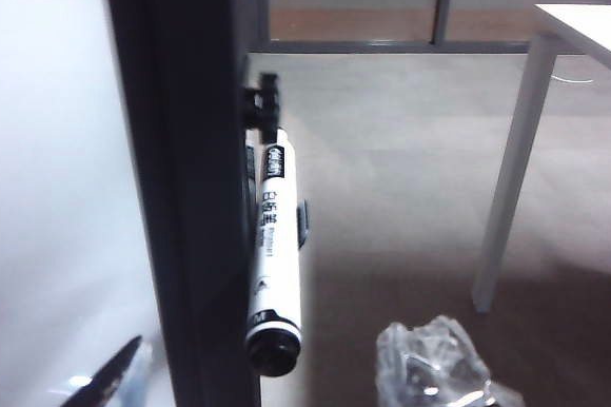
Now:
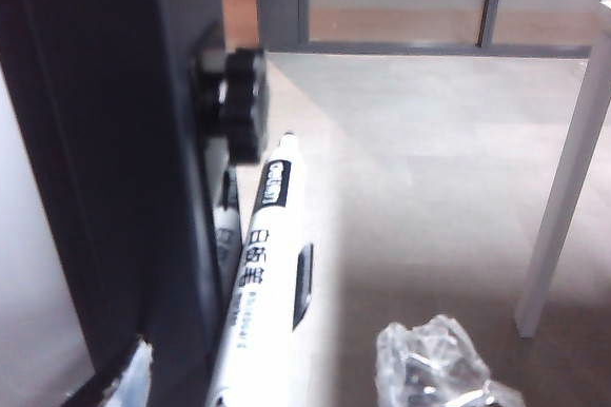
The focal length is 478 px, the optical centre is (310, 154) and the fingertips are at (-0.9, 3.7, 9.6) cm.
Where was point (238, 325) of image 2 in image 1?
[265, 245]
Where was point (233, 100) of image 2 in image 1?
[265, 106]
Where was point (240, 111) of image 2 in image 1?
[271, 113]
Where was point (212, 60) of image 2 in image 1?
[250, 81]
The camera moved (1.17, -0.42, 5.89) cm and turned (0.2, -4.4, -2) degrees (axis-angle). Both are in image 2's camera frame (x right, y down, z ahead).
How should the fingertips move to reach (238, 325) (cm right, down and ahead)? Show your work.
Match in image 1: (265, 245)
Lens distortion: small
Without the rotation = (265, 245) rotated by (-0.2, 4.4, 2) degrees = (299, 245)
Disparity in y = 245 - 325 = -80 px
Pixels from centre = 245 - 154 = 91 px
Depth = (focal length · move down - pixels from centre · move ahead) / disparity = (478 · (-0.42) - 91 · 5.89) / (-80) = (-200.76 - 535.99) / (-80) = -736.75 / (-80) = 9.2 cm
Right of the camera = (x - centre x) · depth / focal length = (238 - 310) · 9.2 / 478 = -1.4 cm
Down from the camera = (y - centre y) · depth / focal length = (325 - 154) · 9.2 / 478 = 3.3 cm
Offset = (right, down, depth) - fingertips = (-1.4, 3.3, 9.2) - (-0.9, 3.7, 9.6) = (-0.5, -0.4, -0.4) cm
Is that point where the fingertips would close? yes
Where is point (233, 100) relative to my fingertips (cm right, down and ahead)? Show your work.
Match in image 1: (265, 106)
Lens distortion: small
Without the rotation = (265, 106) rotated by (-0.2, 4.4, 2) degrees = (304, 107)
Disparity in x = 304 - 233 = 71 px
Pixels from centre = 304 - 310 = -6 px
Depth = (focal length · move right - pixels from centre · move ahead) / disparity = (478 · 1.17 - (-6) · 5.89) / 71 = (559.26 - (-35.34)) / 71 = 594.6 / 71 = 8.4 cm
Right of the camera = (x - centre x) · depth / focal length = (233 - 310) · 8.4 / 478 = -1.4 cm
Down from the camera = (y - centre y) · depth / focal length = (100 - 154) · 8.4 / 478 = -0.9 cm
Offset = (right, down, depth) - fingertips = (-1.4, -0.9, 8.4) - (-0.9, 3.7, 9.6) = (-0.5, -4.6, -1.2) cm
Is that point where the fingertips would close? no
